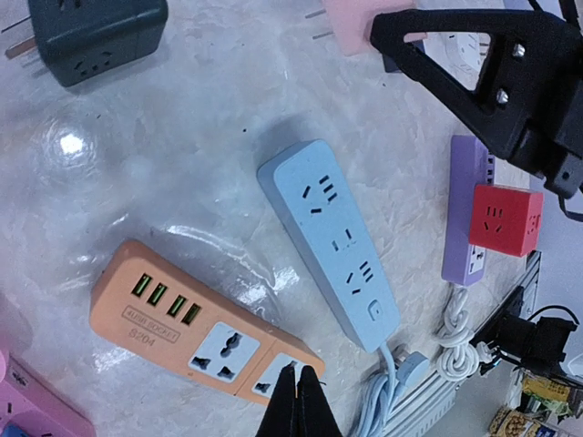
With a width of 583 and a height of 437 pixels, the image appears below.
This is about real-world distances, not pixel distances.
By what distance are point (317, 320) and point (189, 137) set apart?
0.164 metres

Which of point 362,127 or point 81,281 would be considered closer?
point 81,281

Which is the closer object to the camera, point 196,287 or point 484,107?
point 484,107

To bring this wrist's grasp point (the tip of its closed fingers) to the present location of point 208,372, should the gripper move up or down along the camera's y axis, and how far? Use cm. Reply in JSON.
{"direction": "down", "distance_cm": 3.9}

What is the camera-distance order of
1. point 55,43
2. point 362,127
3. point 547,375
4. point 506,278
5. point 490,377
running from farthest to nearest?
point 490,377 > point 506,278 > point 547,375 > point 362,127 > point 55,43

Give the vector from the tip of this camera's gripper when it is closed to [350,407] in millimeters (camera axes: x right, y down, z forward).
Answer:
(58, 142, 194)

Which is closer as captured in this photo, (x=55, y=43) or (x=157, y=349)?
(x=55, y=43)

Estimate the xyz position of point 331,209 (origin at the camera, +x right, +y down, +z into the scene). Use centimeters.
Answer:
(2.4, -0.6, 19.9)

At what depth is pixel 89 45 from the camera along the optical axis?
0.098 m

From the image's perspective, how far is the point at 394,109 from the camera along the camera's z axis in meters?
0.252

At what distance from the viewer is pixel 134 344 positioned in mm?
145

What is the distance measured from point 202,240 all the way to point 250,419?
157 millimetres

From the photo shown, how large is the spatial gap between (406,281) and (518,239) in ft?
0.378

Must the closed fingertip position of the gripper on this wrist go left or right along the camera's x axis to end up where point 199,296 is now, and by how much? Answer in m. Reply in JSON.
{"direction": "left", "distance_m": 0.050}

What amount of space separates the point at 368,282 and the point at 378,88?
0.153m

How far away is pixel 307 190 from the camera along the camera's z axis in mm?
189

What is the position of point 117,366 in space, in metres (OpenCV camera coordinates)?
(-0.112, 0.094, 0.170)

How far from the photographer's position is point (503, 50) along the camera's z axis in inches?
3.66

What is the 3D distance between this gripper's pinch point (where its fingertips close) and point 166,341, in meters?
0.092

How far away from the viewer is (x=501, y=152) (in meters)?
0.107

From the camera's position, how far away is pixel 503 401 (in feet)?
2.059

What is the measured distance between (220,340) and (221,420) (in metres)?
0.100

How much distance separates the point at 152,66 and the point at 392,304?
0.784 ft

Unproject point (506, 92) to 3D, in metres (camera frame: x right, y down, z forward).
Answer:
(0.081, -0.048, 0.097)

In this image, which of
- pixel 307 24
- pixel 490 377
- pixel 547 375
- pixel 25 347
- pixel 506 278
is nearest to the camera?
pixel 25 347

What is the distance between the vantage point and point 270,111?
19.8 cm

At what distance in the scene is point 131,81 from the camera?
0.152 m
